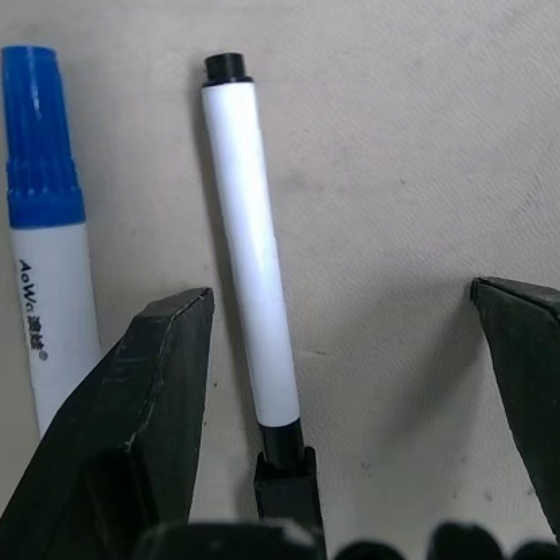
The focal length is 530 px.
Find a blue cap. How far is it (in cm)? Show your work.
Location: (43, 193)
Endpoints: (38, 47), (47, 226)
Span in pixels = sqrt((47 - 38)^2 + (226 - 47)^2) = 179 px
True span: about 3.0 cm
Depth = focal length * true span / span in pixels = 530 * 3.0 / 179 = 8.9 cm
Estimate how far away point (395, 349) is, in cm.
10.7
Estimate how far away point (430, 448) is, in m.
0.111
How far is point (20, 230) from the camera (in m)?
0.091
